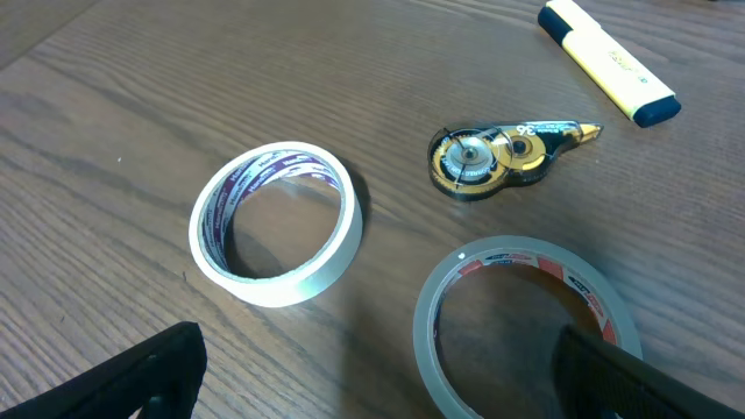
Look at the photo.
Before approaching the yellow highlighter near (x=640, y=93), how far must I move horizontally and vertically to be lined up? Answer in a sentence.
=> For a straight-on approach to the yellow highlighter, shift the end effector 6.0 inches right and 1.5 inches up.
Distance the end effector must still advance to come level with the yellow highlighter? Answer in a sentence.
=> The approach depth from the fingertips to the yellow highlighter is about 6.0 inches.
After a 3.2 inches push forward along its pointing axis, is the end effector still shy of the white tape roll near (x=288, y=158)? Write 1 for yes and 0 for no.
=> 1
Is the white tape roll near (x=288, y=158) found on the right side of the jaws from the camera's view? Write 1 for yes and 0 for no.
=> 0
